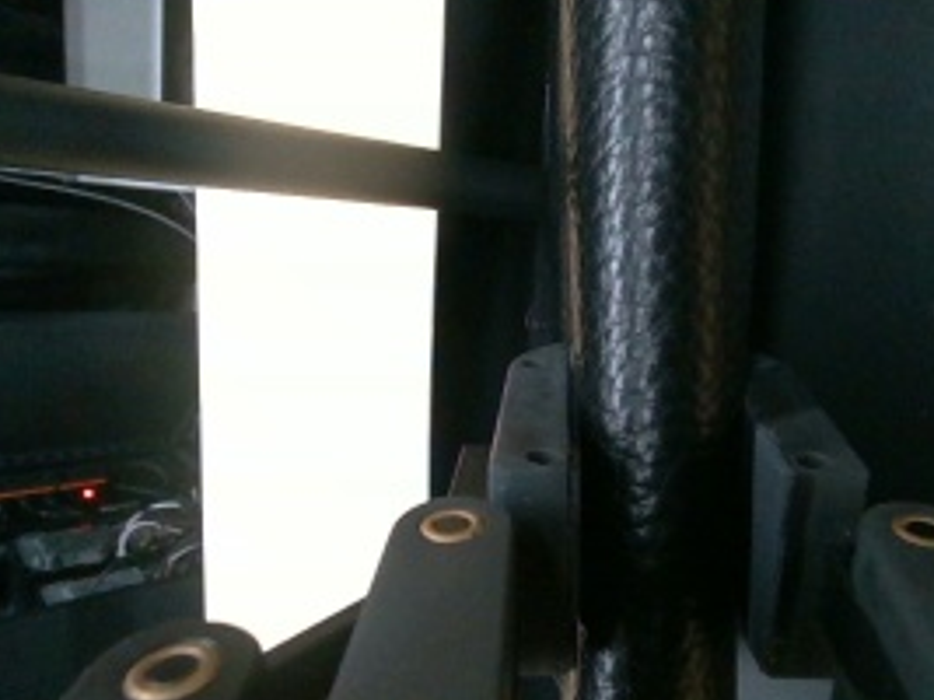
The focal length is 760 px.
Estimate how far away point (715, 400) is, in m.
0.088
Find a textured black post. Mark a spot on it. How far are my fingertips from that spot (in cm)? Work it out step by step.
Where the fingertips would meet: at (635, 418), depth: about 11.4 cm
Textured black post: at (659, 5), depth: about 8.3 cm
Ahead = object depth - fingertip depth = 8.3 - 11.4 = -3.1 cm
Right of the fingertips: about 0.0 cm
Down from the fingertips: about -4.7 cm
Total distance = sqrt(ahead^2 + right^2 + down^2) = sqrt((-3.1)^2 + 0.0^2 + (-4.7)^2) = 5.6 cm
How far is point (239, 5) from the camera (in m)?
0.284
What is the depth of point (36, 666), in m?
1.301
